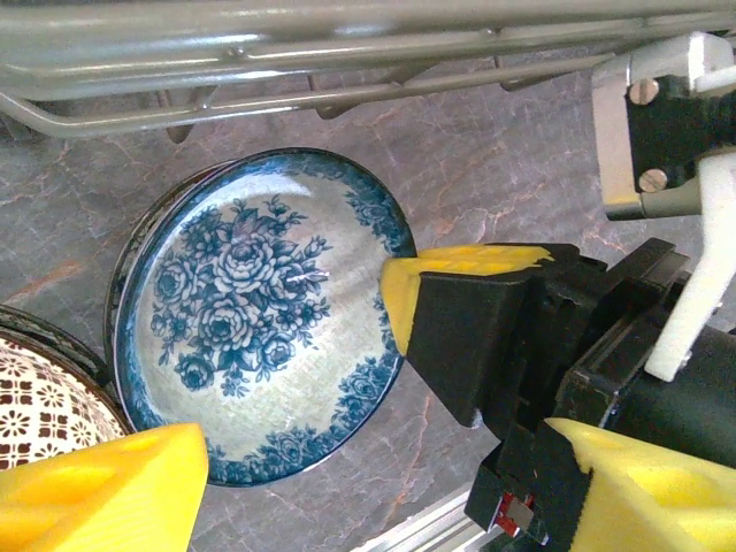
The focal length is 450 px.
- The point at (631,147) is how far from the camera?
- 10.7 cm.
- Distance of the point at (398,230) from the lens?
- 18.1 cm.
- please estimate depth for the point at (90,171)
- 18.5 cm.
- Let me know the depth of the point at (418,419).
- 27.1 cm.
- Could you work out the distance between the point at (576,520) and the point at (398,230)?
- 12.2 cm.
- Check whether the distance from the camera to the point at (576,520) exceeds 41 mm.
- Yes.
